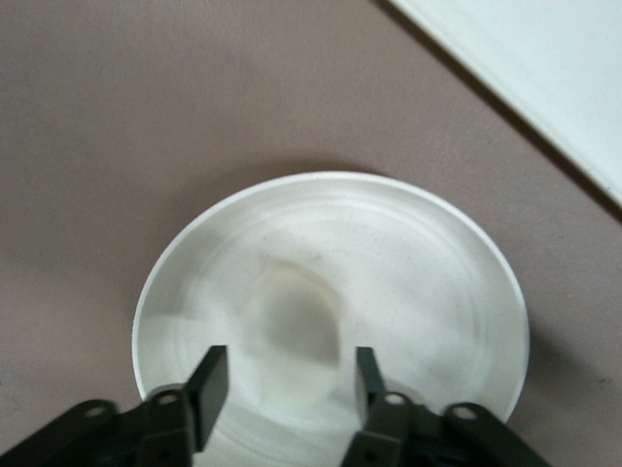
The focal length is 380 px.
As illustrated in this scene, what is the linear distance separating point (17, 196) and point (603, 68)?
0.921 ft

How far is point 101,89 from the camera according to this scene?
171 mm

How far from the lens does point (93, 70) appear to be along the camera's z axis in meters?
0.17

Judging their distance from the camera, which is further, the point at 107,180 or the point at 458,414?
the point at 107,180

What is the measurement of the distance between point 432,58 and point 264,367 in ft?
0.57

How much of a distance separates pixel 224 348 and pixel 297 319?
0.05 meters

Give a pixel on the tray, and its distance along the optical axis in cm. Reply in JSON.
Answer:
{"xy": [544, 77], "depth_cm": 16.6}

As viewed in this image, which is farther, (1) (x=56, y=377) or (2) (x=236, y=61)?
(1) (x=56, y=377)

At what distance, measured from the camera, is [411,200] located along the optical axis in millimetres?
168

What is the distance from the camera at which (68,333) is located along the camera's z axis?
0.680 feet

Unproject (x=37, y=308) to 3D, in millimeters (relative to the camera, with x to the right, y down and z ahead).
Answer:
(-151, 39, 203)

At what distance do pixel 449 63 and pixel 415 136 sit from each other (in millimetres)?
34

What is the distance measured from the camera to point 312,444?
0.21 m

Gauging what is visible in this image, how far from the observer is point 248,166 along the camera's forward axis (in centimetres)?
18.1

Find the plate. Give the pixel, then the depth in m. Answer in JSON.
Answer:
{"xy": [437, 263], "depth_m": 0.181}

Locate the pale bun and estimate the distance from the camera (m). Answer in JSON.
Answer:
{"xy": [293, 327], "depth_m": 0.198}

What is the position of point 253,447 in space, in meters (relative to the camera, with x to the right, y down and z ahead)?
(-0.035, 0.120, 0.215)

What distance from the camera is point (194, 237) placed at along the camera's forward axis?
17.3 centimetres

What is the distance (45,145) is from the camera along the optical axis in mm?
178

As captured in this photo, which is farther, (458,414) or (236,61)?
(236,61)
